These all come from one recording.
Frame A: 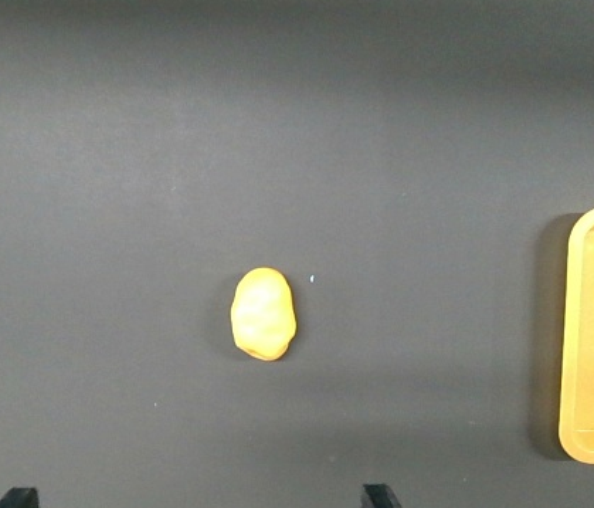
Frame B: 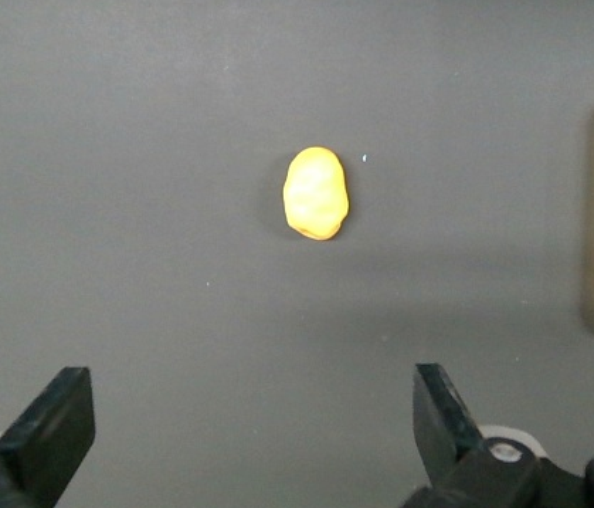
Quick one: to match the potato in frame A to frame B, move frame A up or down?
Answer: up
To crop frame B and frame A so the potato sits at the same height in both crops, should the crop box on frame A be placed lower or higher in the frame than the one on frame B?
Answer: lower
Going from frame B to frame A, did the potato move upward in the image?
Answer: no
